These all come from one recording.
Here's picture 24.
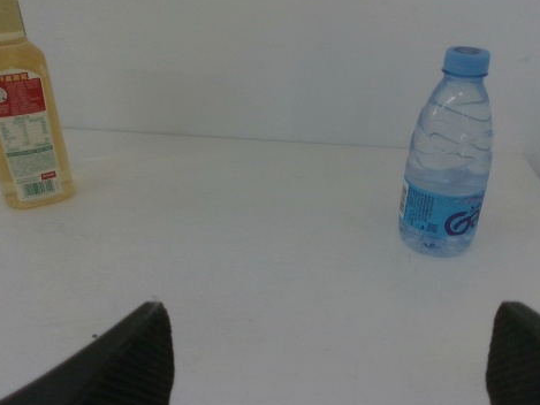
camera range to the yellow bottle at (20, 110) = 17.6 inches
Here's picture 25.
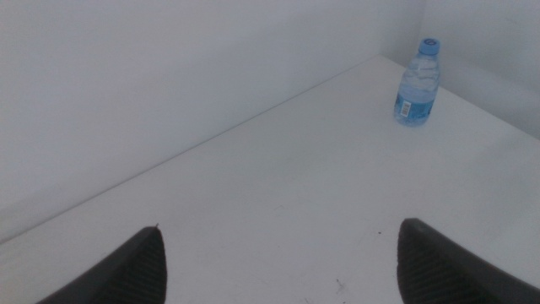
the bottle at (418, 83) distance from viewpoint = 25.4 inches
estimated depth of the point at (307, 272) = 21.2 inches
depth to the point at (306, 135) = 29.3 inches
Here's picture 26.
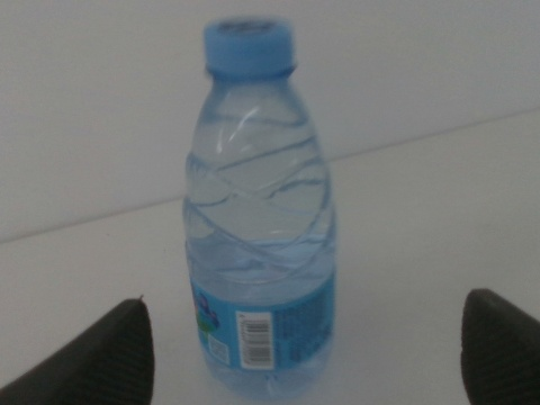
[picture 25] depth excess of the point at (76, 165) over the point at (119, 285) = 20.0 inches
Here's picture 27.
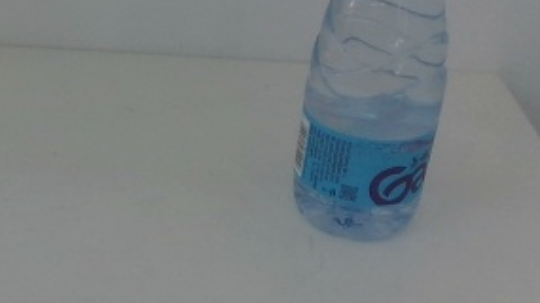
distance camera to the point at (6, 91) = 21.7 inches
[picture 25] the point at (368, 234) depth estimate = 22.6 inches
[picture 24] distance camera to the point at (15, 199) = 19.1 inches
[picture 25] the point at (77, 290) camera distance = 3.2 inches
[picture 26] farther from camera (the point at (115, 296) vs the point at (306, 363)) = The point at (115, 296)
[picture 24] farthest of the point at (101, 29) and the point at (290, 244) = The point at (101, 29)
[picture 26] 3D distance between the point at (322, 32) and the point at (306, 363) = 9.8 inches
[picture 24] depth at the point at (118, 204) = 19.7 inches
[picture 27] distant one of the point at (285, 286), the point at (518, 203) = The point at (518, 203)
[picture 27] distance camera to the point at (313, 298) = 15.9 inches
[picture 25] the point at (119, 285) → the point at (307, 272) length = 18.9 inches
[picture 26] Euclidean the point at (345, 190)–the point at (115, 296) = 7.7 inches
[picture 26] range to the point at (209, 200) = 7.7 inches
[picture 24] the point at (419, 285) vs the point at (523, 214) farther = The point at (523, 214)
